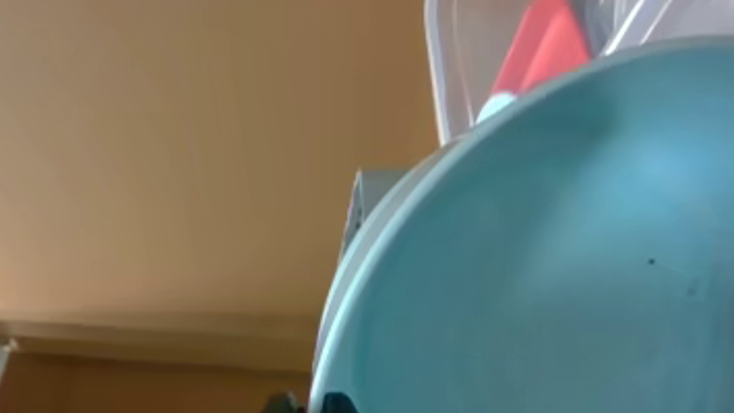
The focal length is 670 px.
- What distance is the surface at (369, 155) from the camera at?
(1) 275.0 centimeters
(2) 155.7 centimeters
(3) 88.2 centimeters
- (3) 88.2 centimeters
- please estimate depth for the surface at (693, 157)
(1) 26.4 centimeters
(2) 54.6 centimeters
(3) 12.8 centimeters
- (3) 12.8 centimeters
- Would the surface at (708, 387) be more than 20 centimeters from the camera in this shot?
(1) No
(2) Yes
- (1) No
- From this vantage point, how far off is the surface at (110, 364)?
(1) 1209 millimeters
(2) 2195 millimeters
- (1) 1209 millimeters
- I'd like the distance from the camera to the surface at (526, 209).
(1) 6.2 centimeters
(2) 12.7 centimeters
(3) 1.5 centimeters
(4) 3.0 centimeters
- (2) 12.7 centimeters
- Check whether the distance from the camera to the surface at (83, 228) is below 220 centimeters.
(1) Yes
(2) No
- (1) Yes
